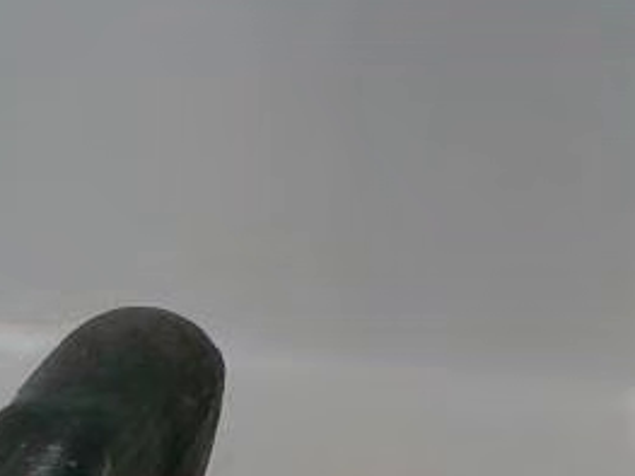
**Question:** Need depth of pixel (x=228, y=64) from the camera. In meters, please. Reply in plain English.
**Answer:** Somewhere near 0.193 meters.

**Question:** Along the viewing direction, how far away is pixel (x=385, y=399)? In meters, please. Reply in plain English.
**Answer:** Pixel (x=385, y=399) sits about 0.202 meters away.

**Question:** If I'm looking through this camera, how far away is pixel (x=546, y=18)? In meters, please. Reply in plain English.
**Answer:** I'd estimate 0.177 meters.

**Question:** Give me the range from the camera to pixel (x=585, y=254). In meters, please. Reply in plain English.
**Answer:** I'd say 0.193 meters.

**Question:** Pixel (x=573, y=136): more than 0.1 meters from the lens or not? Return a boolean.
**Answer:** true

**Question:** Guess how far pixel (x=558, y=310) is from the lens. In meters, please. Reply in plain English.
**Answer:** I'd estimate 0.198 meters.

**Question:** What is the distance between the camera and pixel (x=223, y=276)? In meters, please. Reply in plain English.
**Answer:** Its depth is about 0.208 meters.

